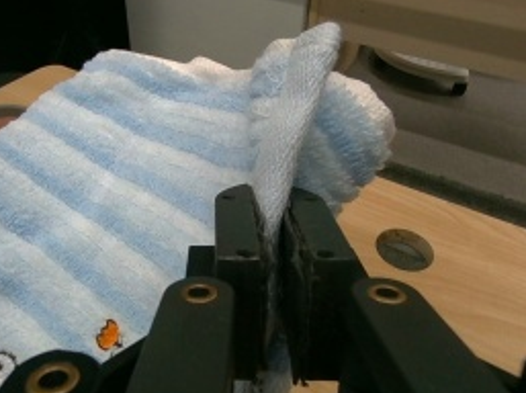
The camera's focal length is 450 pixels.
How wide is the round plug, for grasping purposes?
From the image, the width of the round plug is estimated at 0.049 meters.
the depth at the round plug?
The estimated depth of the round plug from the camera is 0.389 meters.
